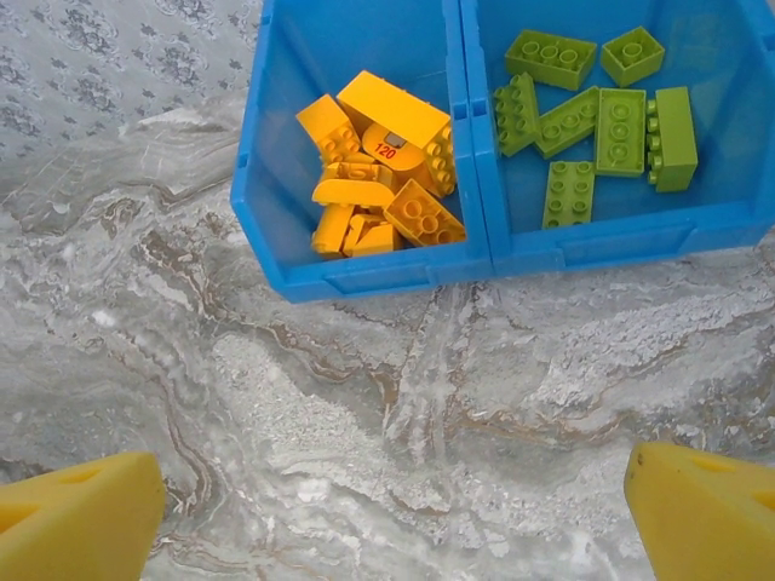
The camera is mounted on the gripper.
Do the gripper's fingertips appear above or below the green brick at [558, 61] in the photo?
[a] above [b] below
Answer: [b]
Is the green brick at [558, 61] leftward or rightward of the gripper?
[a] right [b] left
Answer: [a]
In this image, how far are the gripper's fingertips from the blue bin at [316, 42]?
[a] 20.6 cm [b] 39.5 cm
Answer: [b]
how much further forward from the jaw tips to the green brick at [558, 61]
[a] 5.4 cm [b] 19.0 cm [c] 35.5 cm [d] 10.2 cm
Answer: [c]
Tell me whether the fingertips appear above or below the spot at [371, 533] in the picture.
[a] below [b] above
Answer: [b]
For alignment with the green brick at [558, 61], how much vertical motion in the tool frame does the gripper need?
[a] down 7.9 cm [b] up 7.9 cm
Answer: [b]
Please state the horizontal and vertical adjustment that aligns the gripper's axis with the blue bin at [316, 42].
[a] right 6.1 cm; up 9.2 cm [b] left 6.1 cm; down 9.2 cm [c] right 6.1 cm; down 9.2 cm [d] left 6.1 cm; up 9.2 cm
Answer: [d]
